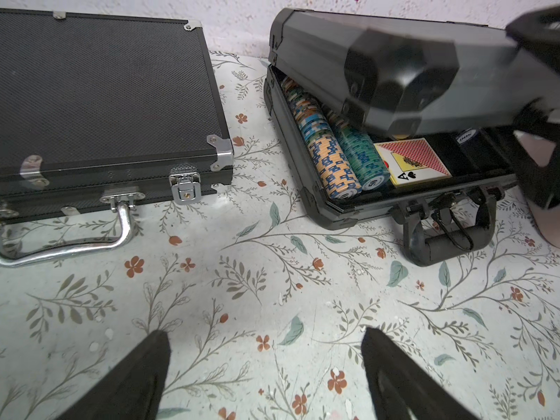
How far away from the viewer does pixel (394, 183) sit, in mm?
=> about 269mm
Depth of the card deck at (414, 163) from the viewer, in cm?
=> about 28.9cm
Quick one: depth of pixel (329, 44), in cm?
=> about 19.0cm
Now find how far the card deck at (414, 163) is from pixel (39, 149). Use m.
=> about 0.363m
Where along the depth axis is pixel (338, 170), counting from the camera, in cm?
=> about 23.6cm
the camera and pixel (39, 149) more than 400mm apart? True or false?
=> false
